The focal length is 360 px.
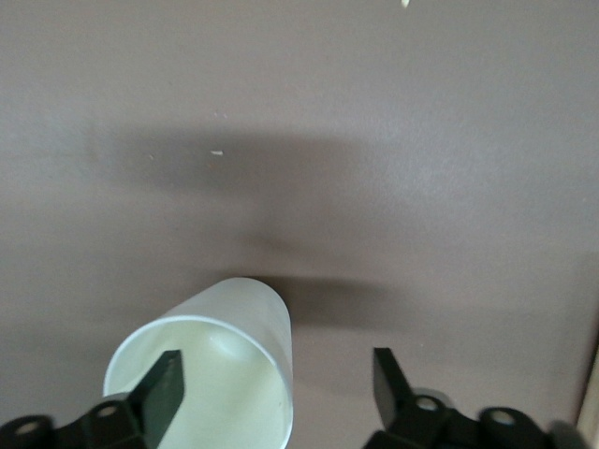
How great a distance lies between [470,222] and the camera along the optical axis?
7.84 inches

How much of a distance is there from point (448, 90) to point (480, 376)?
165 millimetres

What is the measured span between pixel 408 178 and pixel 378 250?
43 mm

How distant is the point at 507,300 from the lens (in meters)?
0.204

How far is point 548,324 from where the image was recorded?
8.04 inches

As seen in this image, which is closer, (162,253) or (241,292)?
(241,292)

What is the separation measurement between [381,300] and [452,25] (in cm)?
15.2

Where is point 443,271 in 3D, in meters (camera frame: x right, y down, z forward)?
(0.080, 0.026, 0.205)

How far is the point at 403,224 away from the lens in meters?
0.202

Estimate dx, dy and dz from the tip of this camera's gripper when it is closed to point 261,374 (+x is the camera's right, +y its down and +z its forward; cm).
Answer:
(-1.2, 2.6, 4.5)

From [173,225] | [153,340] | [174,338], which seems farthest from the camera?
[173,225]

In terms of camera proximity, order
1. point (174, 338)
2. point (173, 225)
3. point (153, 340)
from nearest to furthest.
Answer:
point (153, 340), point (174, 338), point (173, 225)

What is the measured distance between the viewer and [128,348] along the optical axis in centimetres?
14.5

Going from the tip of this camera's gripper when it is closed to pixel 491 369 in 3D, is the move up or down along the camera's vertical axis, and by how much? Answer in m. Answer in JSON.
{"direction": "down", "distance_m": 0.025}

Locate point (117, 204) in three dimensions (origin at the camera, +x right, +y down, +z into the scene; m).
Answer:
(-0.110, -0.013, 0.215)

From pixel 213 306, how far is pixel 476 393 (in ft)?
0.552

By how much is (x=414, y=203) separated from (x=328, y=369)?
0.111 meters

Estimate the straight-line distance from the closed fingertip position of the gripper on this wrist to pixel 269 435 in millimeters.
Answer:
32

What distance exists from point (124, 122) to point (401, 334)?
20.3 centimetres

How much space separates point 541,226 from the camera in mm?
196

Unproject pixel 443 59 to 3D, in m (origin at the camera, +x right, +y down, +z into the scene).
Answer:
(0.074, -0.087, 0.187)

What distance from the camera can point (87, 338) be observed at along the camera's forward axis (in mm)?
230

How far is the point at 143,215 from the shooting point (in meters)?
0.214

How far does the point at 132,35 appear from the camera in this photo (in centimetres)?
19.8

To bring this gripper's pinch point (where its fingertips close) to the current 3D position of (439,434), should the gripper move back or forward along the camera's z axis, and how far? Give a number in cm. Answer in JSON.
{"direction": "back", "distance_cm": 6.9}

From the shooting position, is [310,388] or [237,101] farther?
[310,388]
